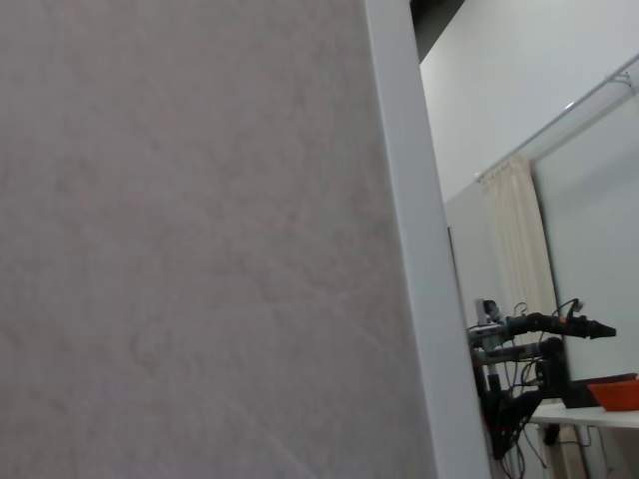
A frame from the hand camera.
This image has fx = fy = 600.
**How distant is the pale wall @ [181, 250] from the spot at [364, 403]? Round it. Use a full sentence.**
The real-world distance between the spot at [364, 403] and the pale wall @ [181, 250] is approximately 25 cm.

**depth check: the spot at [543, 321] vs the pale wall @ [181, 250], which is farther
Use a full sentence.**
Comparing the spot at [543, 321] with the pale wall @ [181, 250], the object at greater depth is the spot at [543, 321].

**Is the spot at [540, 244] nearer the camera than the spot at [439, 364], or is it the reverse? Use a full sentence.**
Checking the spot at [540, 244] against the spot at [439, 364], the one with less depth is the spot at [439, 364].

**What distance is there between the spot at [543, 321] and the spot at [439, 364]? Round it. Use a full sentence.**
The spot at [543, 321] and the spot at [439, 364] are 113 cm apart.

